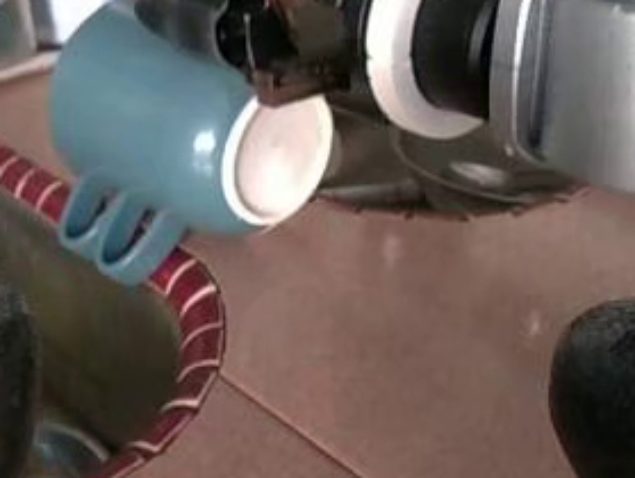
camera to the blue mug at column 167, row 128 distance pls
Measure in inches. 12.7 inches
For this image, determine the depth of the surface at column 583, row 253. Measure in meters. 0.346 meters
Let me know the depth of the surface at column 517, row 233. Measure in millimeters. 359 millimeters
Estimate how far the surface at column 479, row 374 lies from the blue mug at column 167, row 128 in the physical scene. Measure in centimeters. 13.6 centimeters
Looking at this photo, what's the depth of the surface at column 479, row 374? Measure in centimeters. 28.9 centimeters
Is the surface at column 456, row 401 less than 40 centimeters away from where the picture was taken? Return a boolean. true
